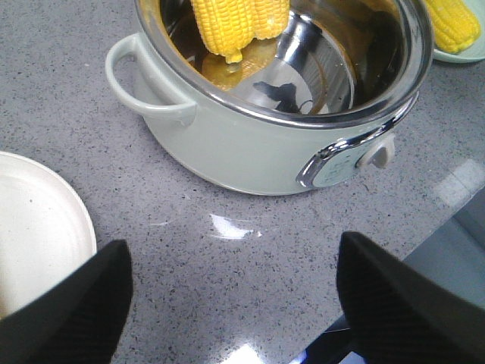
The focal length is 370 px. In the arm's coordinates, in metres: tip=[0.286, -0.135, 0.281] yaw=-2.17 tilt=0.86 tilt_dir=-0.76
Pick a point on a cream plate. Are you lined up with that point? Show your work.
Cream plate: pixel (48, 239)
Going straight down, the gripper lands at: (182, 317)
Offset right in the image ≈ -0.112 m
Offset up in the image ≈ 0.057 m
Image right, in the arm's axes = (cos(yaw), sin(yaw)) = (cos(-2.17), sin(-2.17)) = (-0.564, -0.826)
Image up, in the arm's axes = (-sin(yaw), cos(yaw)) = (0.826, -0.564)
Move = offset right * image right + offset up * image up = -0.112 * (-0.564, -0.826) + 0.057 * (0.826, -0.564) = (0.110, 0.060) m
New position = tip + move = (0.286, -0.135) + (0.110, 0.060) = (0.396, -0.075) m
Distance to move = sqrt(0.110^2 + 0.060^2) = 0.125 m
Lined up (within 0.02 m)? 0.125 >= 0.02, so no
